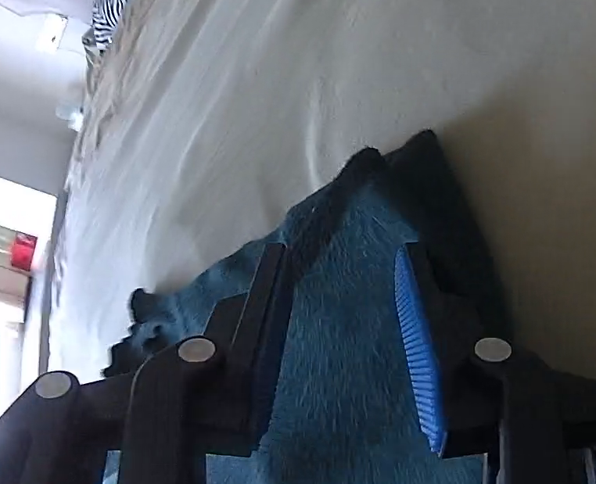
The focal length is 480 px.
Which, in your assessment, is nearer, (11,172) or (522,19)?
(522,19)

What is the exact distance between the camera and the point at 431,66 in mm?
147

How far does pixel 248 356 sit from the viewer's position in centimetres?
8.3

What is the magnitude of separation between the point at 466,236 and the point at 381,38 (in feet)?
0.306

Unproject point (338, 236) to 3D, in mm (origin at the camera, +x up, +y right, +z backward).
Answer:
(2, 13, -160)

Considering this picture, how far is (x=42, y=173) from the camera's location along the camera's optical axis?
2110mm

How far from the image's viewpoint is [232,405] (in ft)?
0.247

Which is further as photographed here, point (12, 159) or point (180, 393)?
point (12, 159)

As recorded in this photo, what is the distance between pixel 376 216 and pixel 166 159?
0.281 m

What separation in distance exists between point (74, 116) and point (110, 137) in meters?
1.658

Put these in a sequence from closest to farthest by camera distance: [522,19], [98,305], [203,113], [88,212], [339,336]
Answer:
[522,19] < [339,336] < [203,113] < [98,305] < [88,212]

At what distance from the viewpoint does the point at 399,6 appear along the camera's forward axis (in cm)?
16.6

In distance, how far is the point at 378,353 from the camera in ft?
0.449

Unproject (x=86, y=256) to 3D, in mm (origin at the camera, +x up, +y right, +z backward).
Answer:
(-32, -295, -635)

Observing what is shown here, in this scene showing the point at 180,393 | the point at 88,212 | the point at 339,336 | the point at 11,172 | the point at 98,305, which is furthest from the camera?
the point at 11,172

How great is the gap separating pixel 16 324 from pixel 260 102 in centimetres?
272.0

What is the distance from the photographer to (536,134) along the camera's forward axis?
0.109m

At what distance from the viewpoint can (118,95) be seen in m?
0.766

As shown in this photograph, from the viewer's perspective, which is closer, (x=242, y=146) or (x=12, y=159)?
(x=242, y=146)

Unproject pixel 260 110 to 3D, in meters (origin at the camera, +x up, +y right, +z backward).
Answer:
(0.070, -0.021, -0.252)

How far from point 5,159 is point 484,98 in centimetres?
240.7

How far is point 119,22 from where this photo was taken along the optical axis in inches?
47.84

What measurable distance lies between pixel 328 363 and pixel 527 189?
8.1 centimetres
